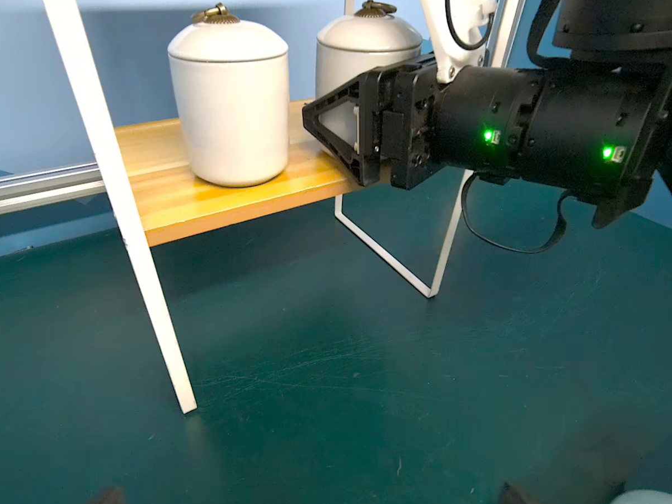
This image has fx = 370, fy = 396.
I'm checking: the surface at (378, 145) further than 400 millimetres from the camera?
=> Nope
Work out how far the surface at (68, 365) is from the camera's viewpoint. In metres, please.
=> 0.317 metres
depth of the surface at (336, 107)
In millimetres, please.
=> 270 millimetres
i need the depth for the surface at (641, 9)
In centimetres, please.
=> 16.1 centimetres
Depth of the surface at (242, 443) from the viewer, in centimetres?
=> 27.6 centimetres
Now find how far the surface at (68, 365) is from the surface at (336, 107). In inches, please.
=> 12.3 inches
